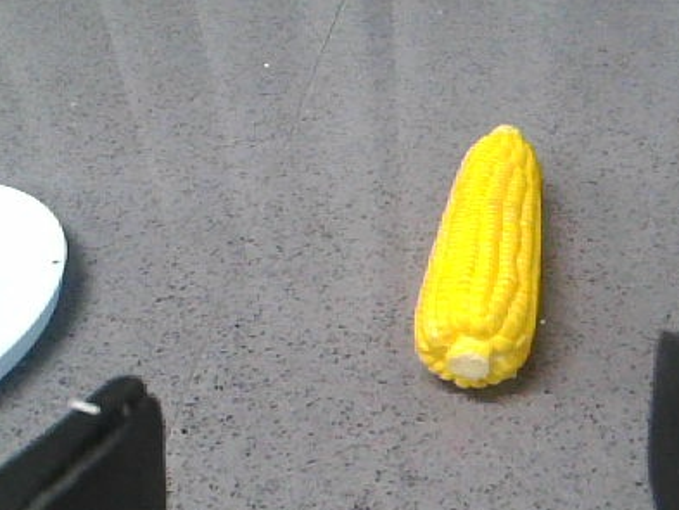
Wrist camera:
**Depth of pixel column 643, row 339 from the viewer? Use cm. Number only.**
37.7

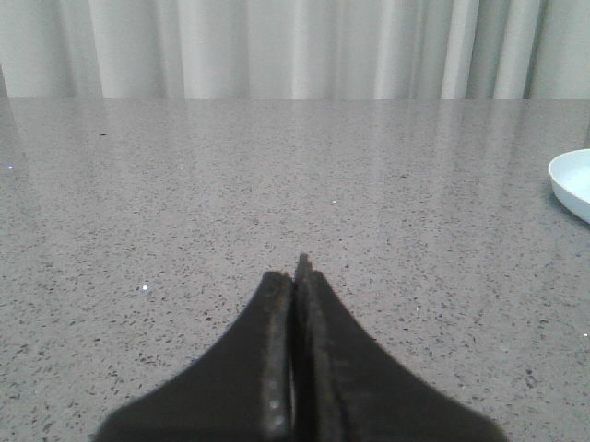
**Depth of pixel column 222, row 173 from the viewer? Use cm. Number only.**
42.3

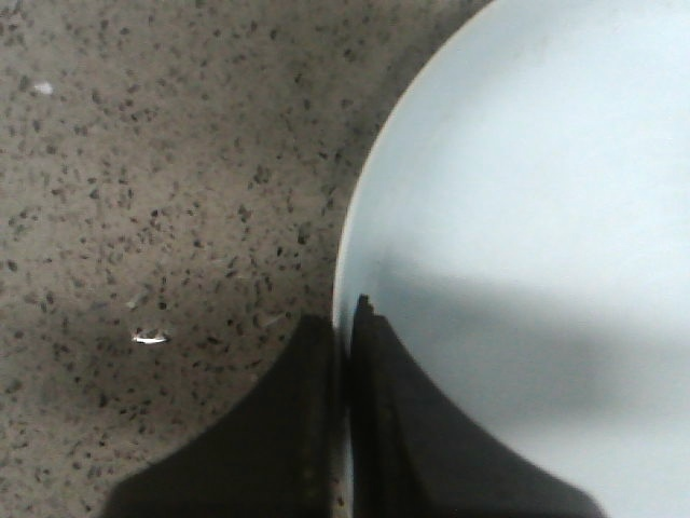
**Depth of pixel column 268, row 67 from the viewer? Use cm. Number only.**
13.2

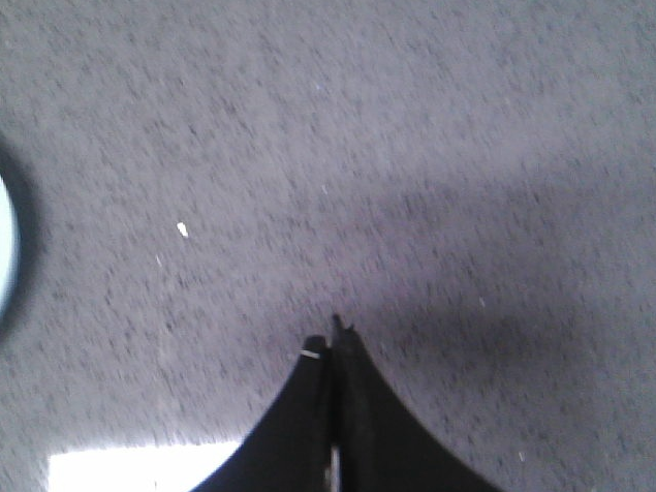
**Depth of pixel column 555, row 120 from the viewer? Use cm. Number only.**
30.3

